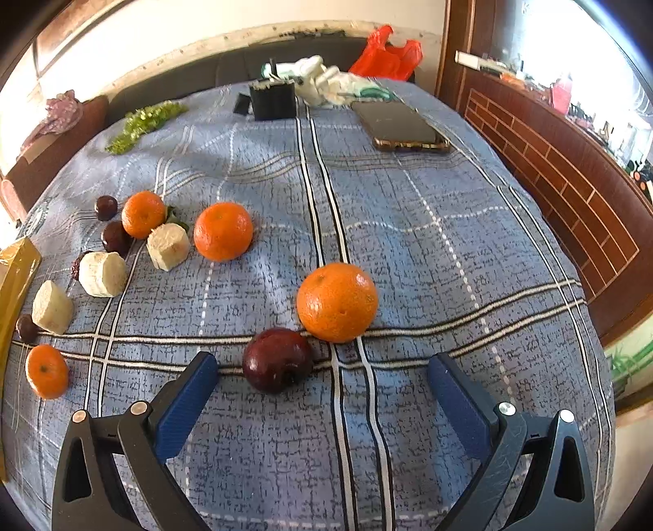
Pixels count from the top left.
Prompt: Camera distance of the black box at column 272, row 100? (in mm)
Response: Close to 238 millimeters.

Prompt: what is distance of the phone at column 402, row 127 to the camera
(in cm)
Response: I'd say 21.7 centimeters.

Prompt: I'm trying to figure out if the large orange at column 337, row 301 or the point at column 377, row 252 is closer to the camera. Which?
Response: The large orange at column 337, row 301 is nearer.

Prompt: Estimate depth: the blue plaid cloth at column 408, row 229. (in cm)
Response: I'd estimate 14.7 centimeters.

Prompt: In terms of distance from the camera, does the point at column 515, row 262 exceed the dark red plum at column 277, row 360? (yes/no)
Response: Yes

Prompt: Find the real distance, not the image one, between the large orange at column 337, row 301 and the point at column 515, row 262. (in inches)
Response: Straight line: 4.5 inches.

